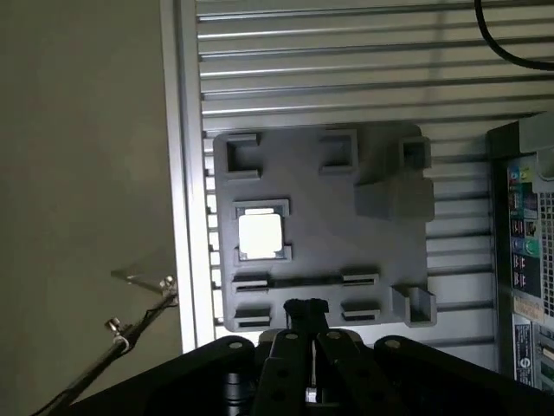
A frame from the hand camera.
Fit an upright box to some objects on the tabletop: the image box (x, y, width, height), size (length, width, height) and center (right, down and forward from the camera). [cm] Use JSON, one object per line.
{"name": "gray plastic fixture tray", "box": [214, 123, 222, 208], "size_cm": [21.2, 20.1, 14.6], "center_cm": [4.7, 2.0, 28.8]}

